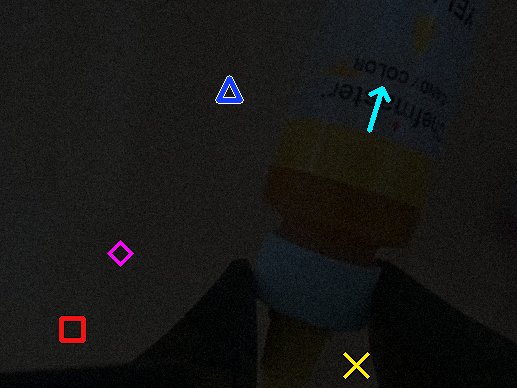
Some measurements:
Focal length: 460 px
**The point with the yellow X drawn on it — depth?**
Measured from the camera, the point with the yellow X drawn on it is 213 mm away.

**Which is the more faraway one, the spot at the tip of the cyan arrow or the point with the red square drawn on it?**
Out of the spot at the tip of the cyan arrow and the point with the red square drawn on it, the one further from the camera is the point with the red square drawn on it.

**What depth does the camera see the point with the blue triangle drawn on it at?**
The point with the blue triangle drawn on it appears at a camera distance of 214 mm.

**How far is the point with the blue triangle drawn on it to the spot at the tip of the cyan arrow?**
Measured point to point, the point with the blue triangle drawn on it and the spot at the tip of the cyan arrow are 134 mm apart.

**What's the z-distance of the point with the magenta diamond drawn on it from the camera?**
Seen from the camera, the point with the magenta diamond drawn on it lies at a depth of 221 mm.

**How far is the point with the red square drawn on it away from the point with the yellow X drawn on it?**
The real-world distance between the point with the red square drawn on it and the point with the yellow X drawn on it is approximately 138 mm.

